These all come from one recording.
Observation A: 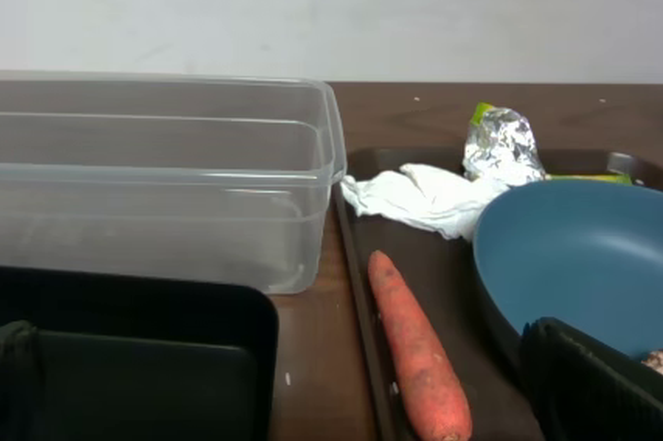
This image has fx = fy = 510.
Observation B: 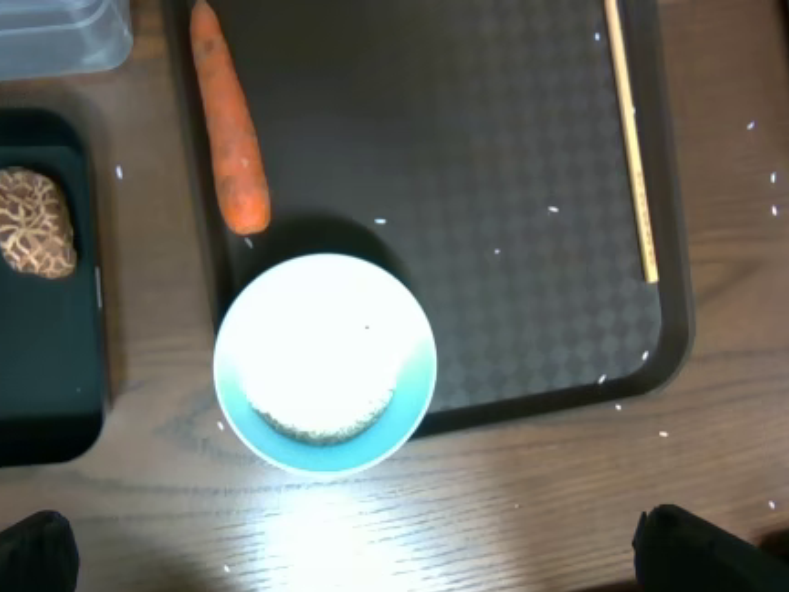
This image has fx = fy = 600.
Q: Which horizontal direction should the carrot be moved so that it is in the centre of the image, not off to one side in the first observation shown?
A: Left.
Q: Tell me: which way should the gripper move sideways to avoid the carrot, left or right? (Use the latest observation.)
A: Right.
